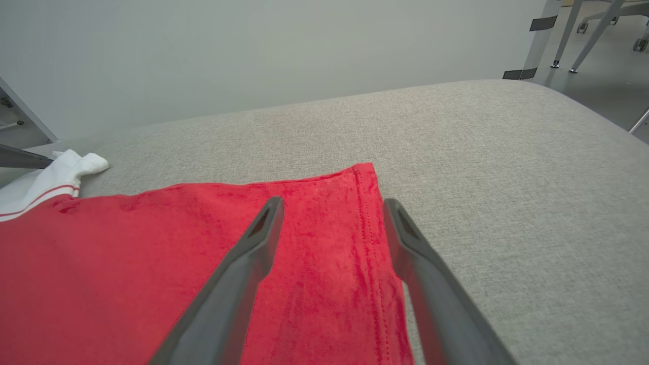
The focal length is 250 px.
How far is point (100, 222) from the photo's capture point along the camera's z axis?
0.669 feet

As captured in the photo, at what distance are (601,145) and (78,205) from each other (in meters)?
0.482

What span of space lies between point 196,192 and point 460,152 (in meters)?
0.232

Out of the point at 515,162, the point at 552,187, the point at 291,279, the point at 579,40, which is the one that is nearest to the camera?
the point at 291,279

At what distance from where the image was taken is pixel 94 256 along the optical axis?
0.178 m

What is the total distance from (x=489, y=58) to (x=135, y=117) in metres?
0.811

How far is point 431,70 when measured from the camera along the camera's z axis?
0.501m

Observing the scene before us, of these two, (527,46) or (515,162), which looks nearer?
(515,162)

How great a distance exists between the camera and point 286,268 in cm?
15.4

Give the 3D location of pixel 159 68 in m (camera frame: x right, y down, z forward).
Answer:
(-0.352, -0.243, 0.524)

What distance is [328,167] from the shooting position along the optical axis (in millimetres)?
224

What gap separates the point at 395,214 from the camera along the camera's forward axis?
96mm

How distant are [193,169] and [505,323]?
0.267 m

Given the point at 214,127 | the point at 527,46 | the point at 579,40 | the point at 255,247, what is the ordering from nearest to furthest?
1. the point at 255,247
2. the point at 214,127
3. the point at 527,46
4. the point at 579,40

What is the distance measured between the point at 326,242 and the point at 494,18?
0.527 meters

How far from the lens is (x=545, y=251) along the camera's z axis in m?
0.145

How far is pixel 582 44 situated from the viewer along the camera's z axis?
4.445 ft

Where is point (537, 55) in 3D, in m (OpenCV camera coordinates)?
(0.422, -0.250, 0.472)

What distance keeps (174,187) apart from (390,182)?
0.187 m

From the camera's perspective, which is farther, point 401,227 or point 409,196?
point 409,196

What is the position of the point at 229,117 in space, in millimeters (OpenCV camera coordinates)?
(-131, -89, 348)

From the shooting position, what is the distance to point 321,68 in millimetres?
507

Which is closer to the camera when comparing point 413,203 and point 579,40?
point 413,203
